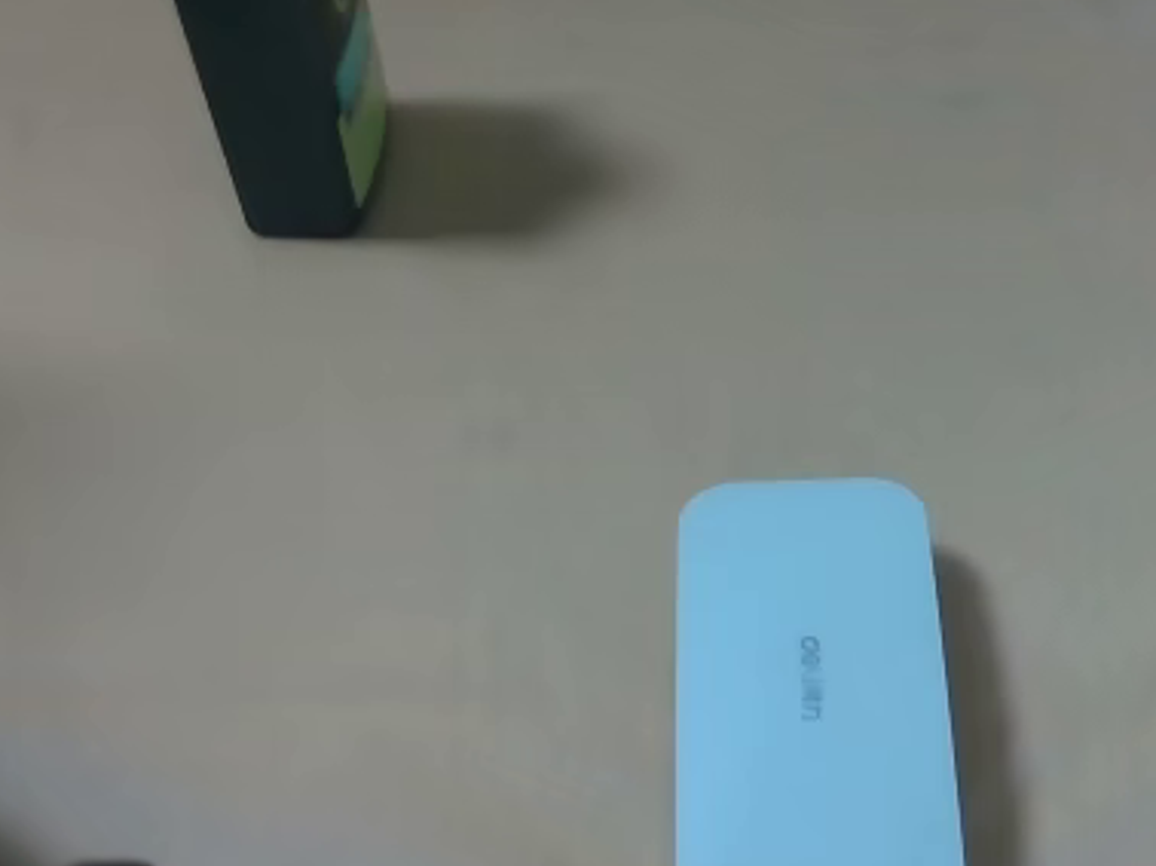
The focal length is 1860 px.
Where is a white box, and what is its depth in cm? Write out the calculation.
Location: (811, 732)
Edges: (677, 737), (952, 737)
Size in pixels = 952 - 677 = 275 px
Actual size: about 5.7 cm
Depth = focal length * actual size / size in pixels = 1860 * 5.7 / 275 = 38.6 cm
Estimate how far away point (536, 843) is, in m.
0.40
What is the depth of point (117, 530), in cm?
45.6
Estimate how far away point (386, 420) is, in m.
0.48
